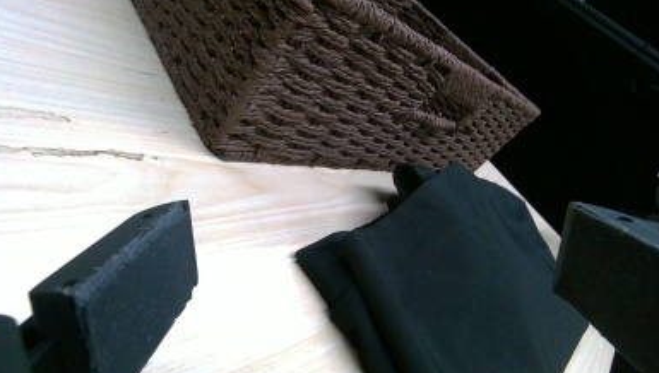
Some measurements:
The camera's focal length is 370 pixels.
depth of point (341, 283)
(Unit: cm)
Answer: About 20.2 centimetres
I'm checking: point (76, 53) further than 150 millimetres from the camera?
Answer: Yes
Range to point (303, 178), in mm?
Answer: About 280 millimetres
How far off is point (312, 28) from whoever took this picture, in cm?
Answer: About 19.1 centimetres
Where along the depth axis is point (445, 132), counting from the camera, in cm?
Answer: About 35.9 centimetres
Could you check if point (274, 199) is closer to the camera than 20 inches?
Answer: Yes
